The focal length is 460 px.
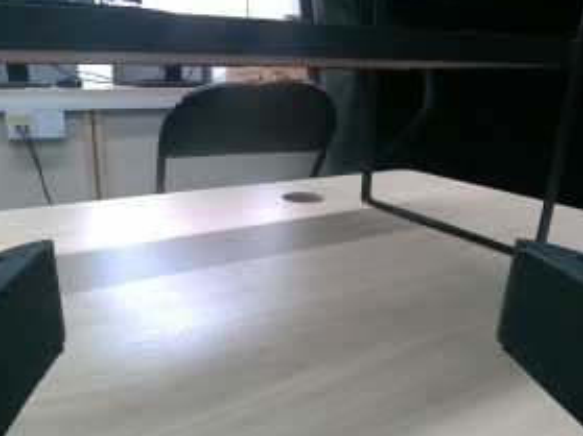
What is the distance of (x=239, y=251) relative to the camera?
422mm

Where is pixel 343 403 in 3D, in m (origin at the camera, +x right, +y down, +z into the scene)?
(0.025, 0.091, 0.225)

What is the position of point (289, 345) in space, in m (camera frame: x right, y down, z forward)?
(-0.002, 0.076, 0.272)

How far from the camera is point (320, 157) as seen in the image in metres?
1.32

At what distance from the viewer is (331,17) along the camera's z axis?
1.56m

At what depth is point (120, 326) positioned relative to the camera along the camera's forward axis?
279 mm

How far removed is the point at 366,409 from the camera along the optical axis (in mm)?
222

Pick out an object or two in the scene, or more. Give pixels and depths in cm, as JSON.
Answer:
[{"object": "chair", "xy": [245, 132], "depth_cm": 109.9}]

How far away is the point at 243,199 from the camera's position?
0.61 metres

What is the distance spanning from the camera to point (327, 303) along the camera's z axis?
1.081 ft

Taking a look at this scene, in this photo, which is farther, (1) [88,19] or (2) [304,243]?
(2) [304,243]

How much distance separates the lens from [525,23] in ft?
4.16

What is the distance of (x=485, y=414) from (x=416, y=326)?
3.25 inches

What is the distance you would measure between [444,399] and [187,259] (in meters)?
0.23

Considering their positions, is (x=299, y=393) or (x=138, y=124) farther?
(x=138, y=124)

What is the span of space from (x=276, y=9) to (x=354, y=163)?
890mm

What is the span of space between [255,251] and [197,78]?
67.78 inches

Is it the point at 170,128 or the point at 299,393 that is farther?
the point at 170,128
